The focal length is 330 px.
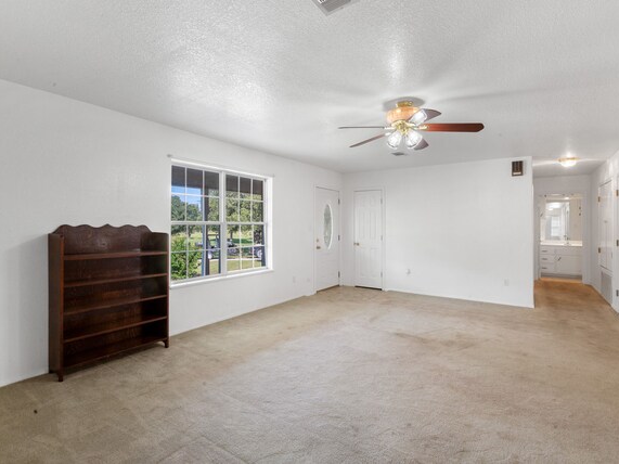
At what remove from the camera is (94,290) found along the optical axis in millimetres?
3299

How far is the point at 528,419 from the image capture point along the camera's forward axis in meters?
2.29

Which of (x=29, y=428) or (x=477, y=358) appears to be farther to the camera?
(x=477, y=358)

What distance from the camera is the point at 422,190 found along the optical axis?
648cm

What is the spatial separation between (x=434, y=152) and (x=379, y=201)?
6.19 ft

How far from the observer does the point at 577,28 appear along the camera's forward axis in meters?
1.98

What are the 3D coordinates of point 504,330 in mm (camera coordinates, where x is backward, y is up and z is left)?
(-4261, -1259, -2506)

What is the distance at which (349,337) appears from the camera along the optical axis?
3984 millimetres

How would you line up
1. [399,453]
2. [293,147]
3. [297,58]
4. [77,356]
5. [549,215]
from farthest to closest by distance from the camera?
1. [549,215]
2. [293,147]
3. [77,356]
4. [297,58]
5. [399,453]

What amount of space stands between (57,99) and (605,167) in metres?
8.20

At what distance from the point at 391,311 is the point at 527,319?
1891 mm

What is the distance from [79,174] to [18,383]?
6.27 feet

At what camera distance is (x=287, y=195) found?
19.2 ft

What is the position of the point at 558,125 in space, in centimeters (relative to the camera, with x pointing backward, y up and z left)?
(-383, 123, -288)

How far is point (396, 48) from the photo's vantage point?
7.30 feet

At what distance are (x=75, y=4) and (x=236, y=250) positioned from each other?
11.6 feet

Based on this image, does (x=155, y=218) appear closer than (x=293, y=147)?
Yes

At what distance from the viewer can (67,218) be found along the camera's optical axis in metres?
3.17

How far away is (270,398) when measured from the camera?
2581 millimetres

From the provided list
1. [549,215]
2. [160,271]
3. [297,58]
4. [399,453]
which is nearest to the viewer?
[399,453]

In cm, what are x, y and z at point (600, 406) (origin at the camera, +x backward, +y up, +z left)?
(-245, -129, -215)

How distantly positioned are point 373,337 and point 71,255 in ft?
10.7

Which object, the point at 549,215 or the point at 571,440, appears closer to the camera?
the point at 571,440
